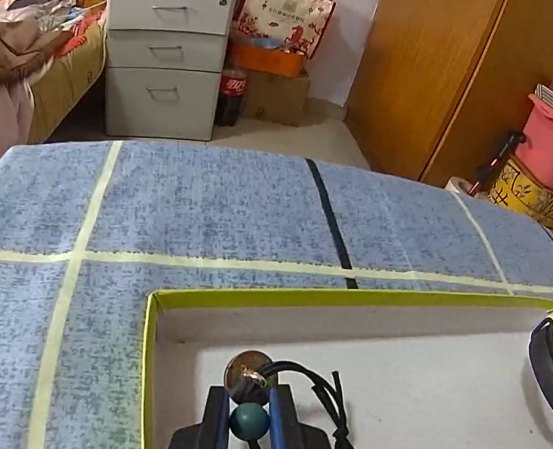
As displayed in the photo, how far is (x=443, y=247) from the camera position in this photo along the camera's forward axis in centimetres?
26.9

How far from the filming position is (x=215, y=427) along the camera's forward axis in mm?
85

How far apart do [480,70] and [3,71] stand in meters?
1.081

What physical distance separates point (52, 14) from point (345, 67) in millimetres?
1238

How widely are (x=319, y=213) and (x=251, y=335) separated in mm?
119

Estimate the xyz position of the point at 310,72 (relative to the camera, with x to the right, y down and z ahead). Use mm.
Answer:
(165, -711, 1628)

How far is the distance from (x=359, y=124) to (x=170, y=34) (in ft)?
2.903

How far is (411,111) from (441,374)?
1.118m

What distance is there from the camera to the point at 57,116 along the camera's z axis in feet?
2.629

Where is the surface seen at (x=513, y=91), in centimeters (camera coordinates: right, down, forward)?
(67.0, -41.5, 85.9)

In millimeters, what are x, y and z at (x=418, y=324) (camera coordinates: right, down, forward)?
(78, 51, 186)

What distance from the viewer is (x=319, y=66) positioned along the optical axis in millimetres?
1614

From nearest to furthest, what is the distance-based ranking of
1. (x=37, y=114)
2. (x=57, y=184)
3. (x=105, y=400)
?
(x=105, y=400) < (x=57, y=184) < (x=37, y=114)

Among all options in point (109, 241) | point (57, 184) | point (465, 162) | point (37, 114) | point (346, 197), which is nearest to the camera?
point (109, 241)

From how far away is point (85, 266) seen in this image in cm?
17.6

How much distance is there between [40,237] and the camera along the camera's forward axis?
0.601 feet

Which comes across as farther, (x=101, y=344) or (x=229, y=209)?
(x=229, y=209)

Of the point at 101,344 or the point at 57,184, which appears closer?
the point at 101,344

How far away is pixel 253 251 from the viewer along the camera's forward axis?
0.215 m

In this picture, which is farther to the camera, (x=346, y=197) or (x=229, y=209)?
(x=346, y=197)

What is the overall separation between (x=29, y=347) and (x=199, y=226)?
11.9 cm

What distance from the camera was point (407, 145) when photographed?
3.806 ft

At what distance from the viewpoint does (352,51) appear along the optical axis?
1.569 m
